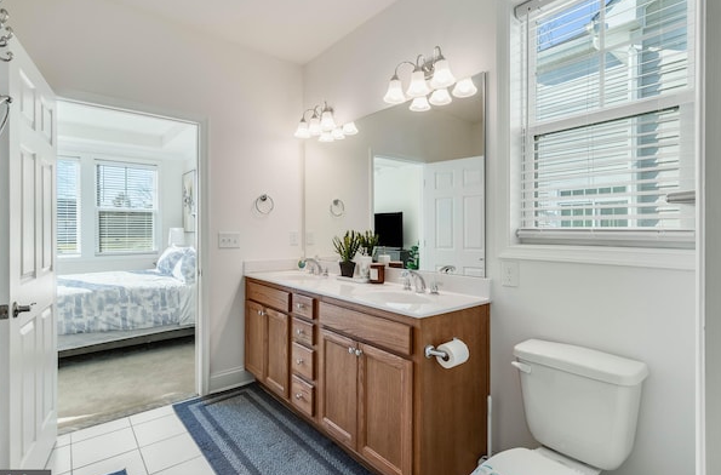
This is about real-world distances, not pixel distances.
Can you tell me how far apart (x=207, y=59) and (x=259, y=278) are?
5.31 ft

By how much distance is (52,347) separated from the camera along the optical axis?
2004 millimetres

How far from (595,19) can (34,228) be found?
2636 millimetres

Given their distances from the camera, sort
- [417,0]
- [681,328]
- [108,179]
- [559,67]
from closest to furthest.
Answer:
[681,328], [559,67], [417,0], [108,179]

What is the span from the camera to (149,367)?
10.7 feet

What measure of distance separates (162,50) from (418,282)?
2286 mm

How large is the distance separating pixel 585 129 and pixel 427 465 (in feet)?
5.16

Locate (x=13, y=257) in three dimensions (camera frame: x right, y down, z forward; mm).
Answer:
(-1346, 78, 1441)

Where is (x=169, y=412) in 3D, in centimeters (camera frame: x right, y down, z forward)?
(-126, 116, 245)

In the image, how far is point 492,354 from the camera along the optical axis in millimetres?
1845

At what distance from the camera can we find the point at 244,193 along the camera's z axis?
2.88 meters

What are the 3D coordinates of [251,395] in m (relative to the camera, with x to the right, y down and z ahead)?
(-0.79, 1.15, 2.71)

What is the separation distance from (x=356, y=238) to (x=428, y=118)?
933 millimetres

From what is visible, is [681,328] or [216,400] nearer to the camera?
[681,328]

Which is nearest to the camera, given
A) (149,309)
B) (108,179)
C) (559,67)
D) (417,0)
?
(559,67)

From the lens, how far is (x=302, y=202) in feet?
10.6

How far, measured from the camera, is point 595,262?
1.52 meters

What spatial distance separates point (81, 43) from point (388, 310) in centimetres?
239

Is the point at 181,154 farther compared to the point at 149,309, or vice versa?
the point at 181,154

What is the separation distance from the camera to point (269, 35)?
2741 millimetres

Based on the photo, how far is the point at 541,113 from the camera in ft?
5.85

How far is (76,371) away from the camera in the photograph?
3132 mm

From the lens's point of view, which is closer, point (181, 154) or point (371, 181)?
point (371, 181)
